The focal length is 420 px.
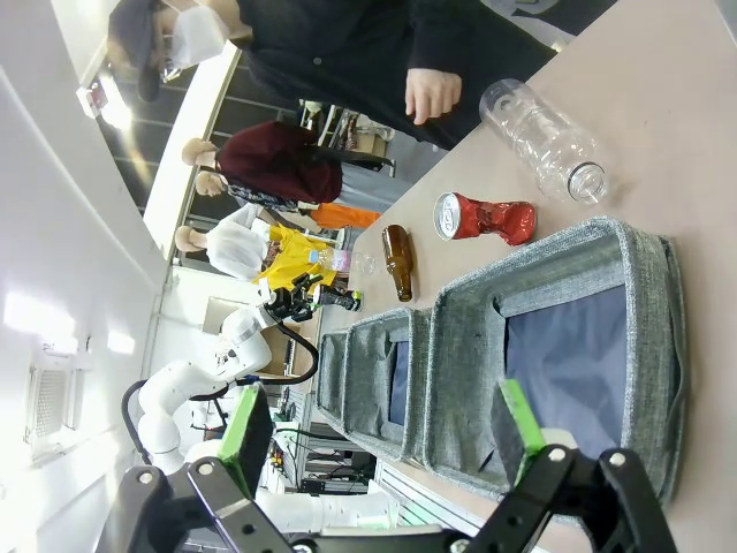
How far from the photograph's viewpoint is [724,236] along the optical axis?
0.234m

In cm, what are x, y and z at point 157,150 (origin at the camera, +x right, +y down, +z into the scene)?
(-305.8, -196.3, 526.1)

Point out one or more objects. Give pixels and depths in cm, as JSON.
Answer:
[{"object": "Can basket", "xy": [645, 347], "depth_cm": 22.8}]

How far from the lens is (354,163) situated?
2.288 meters

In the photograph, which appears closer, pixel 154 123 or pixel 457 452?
pixel 457 452

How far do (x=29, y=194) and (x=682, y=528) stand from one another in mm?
2797

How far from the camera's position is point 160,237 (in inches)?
209.51

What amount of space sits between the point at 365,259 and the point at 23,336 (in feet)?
7.522

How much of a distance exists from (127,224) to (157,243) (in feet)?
5.404

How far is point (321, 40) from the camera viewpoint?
0.658m

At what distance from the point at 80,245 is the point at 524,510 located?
344.4cm

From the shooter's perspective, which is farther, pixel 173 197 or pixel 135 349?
pixel 173 197

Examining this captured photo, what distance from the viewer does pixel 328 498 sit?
3.277 ft

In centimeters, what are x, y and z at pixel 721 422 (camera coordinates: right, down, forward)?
(25.1, 9.7, 21.2)

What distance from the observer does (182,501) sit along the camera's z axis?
0.292ft

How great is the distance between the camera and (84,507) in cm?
282.9

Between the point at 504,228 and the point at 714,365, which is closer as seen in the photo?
the point at 714,365

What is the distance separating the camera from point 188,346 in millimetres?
5608
